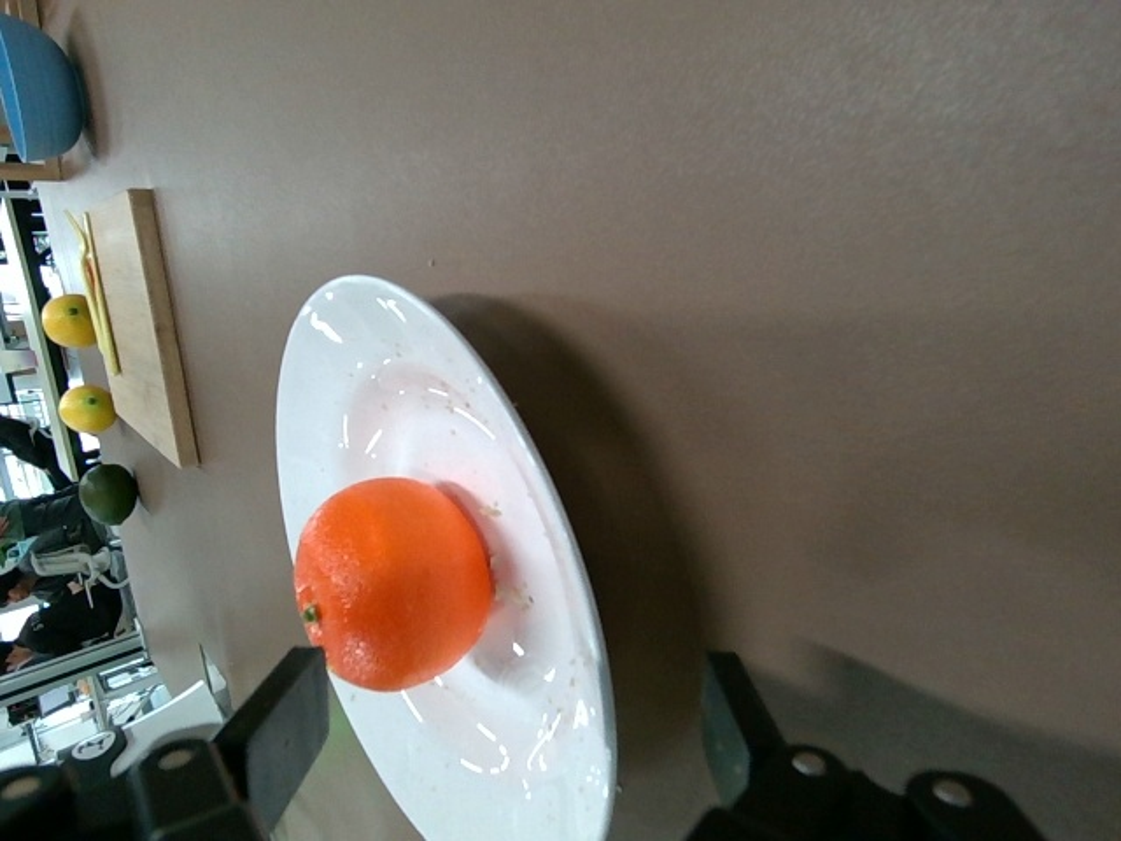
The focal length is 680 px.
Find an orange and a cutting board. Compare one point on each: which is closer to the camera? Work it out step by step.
Orange: pixel (394, 587), depth ≈ 22.0 cm
Cutting board: pixel (149, 386), depth ≈ 62.8 cm
Depths: 22.0 < 62.8
Answer: orange
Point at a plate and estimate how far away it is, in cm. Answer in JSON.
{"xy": [496, 752], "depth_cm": 25.5}
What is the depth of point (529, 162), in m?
0.203
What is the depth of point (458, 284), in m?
0.243
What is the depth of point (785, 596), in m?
0.164
